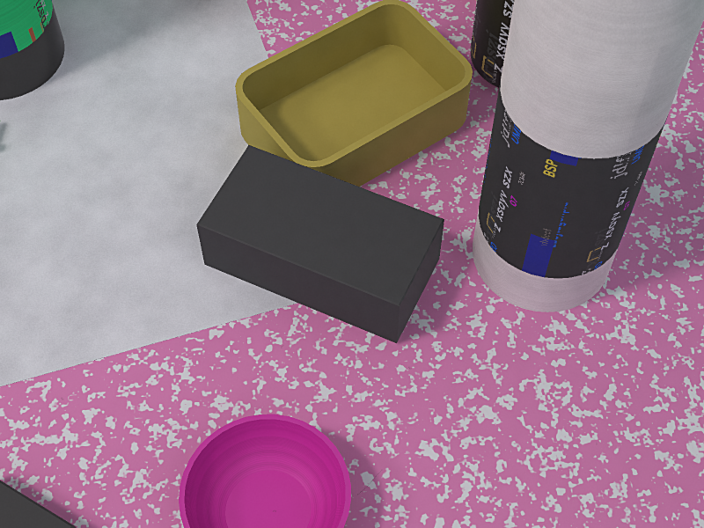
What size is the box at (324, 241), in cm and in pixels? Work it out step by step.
True span ≈ 13.9 cm
Opposite edges: (214, 196), (426, 283)
Span in the image = √((426 - 214)² + (283 - 196)²) = 229 px
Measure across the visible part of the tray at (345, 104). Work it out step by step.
True span ≈ 14.6 cm
Opposite edges: (262, 149), (454, 48)
Span in the image = √((454 - 262)² + (149 - 48)²) = 217 px
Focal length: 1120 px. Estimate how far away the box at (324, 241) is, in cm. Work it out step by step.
Distance from the camera = focal length · true span / span in the image = 1120 · 13.9 / 229 = 68.0 cm
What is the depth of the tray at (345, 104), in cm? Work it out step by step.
Distance from the camera = focal length · true span / span in the image = 1120 · 14.6 / 217 = 75.4 cm
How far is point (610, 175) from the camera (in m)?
0.575
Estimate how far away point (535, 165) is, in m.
0.579
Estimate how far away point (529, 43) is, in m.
0.523
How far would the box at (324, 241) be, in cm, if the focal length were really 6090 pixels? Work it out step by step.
Distance from the camera = focal length · true span / span in the image = 6090 · 13.9 / 229 = 369.7 cm
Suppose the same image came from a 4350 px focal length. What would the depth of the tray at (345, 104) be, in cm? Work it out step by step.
Distance from the camera = focal length · true span / span in the image = 4350 · 14.6 / 217 = 292.7 cm
